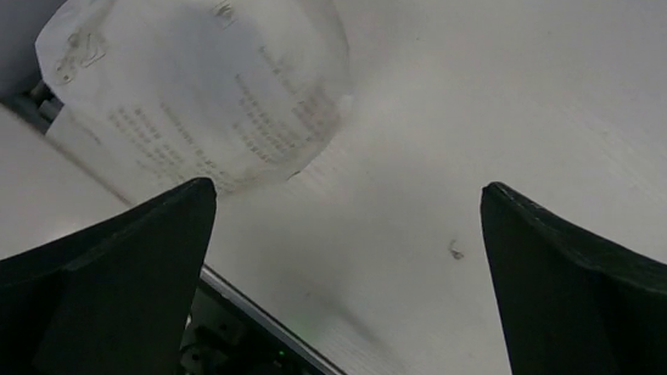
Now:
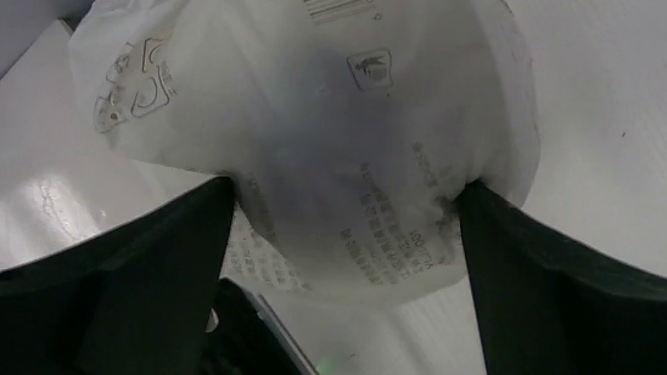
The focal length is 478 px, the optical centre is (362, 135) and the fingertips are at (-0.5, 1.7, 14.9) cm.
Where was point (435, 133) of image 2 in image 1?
[269, 39]
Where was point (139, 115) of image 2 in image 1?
[86, 65]
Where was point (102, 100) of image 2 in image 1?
[60, 62]
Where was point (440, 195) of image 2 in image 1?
[284, 80]
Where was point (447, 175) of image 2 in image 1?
[284, 64]
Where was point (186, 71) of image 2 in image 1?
[114, 34]
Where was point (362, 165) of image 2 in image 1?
[235, 76]
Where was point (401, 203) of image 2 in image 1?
[263, 97]
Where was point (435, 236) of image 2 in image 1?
[292, 117]
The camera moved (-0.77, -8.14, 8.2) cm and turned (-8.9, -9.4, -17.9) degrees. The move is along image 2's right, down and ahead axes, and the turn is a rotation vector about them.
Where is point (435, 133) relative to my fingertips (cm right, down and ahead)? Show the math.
Match in image 1: (269, 39)
Lens distortion: small
Corrected for the turn = (269, 39) rotated by (8.9, 9.4, 17.9) degrees = (392, -51)
Shift in y = -51 - 133 = -184 px
Pixels from centre = -51 - 135 = -186 px
Depth = (focal length × move down - pixels from centre × move ahead) / shift = (478 × (-8.14) - (-186) × 8.2) / (-184) = (-3890.92 - (-1525.2)) / (-184) = -2365.72 / (-184) = 12.9 cm
Right of the camera = (x - centre x) × depth / focal length = (435 - 362) × 12.9 / 478 = 2.0 cm
Down from the camera = (y - centre y) × depth / focal length = (133 - 135) × 12.9 / 478 = -0.1 cm
From the fingertips = (right, down, depth) - fingertips = (2.0, -0.1, 12.9) - (-0.5, 1.7, 14.9) = (2.5, -1.8, -2.0) cm
Between the fingers? no
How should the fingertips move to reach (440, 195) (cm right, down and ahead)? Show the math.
Match in image 1: (284, 80)
Lens distortion: small
Corrected for the turn = (284, 80) rotated by (8.9, 9.4, 17.9) degrees = (394, -5)
Shift in y = -5 - 195 = -200 px
Pixels from centre = -5 - 135 = -140 px
Depth = (focal length × move down - pixels from centre × move ahead) / shift = (478 × (-8.14) - (-140) × 8.2) / (-200) = (-3890.92 - (-1148)) / (-200) = -2742.92 / (-200) = 13.7 cm
Right of the camera = (x - centre x) × depth / focal length = (440 - 362) × 13.7 / 478 = 2.2 cm
Down from the camera = (y - centre y) × depth / focal length = (195 - 135) × 13.7 / 478 = 1.7 cm
From the fingertips = (right, down, depth) - fingertips = (2.2, 1.7, 13.7) - (-0.5, 1.7, 14.9) = (2.7, 0.0, -1.2) cm
Between the fingers? maybe
